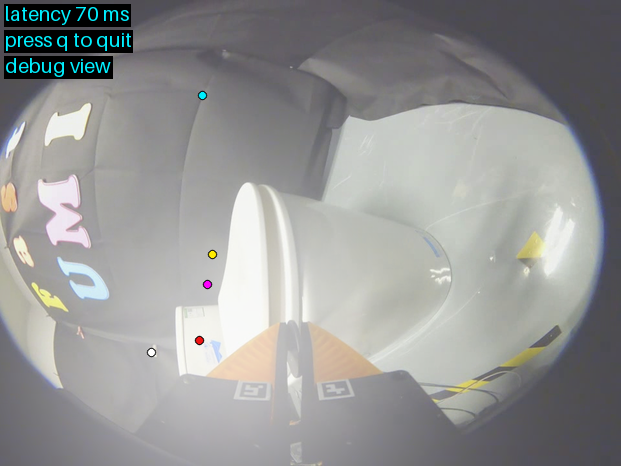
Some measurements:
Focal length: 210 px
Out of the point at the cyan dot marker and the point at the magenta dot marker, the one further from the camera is the point at the magenta dot marker.
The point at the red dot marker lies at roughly 45.2 cm from the camera.
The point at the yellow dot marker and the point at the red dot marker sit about 51.1 cm from each other.
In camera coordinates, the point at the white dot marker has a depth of 86.8 cm.
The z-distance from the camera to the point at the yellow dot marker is 88.1 cm.
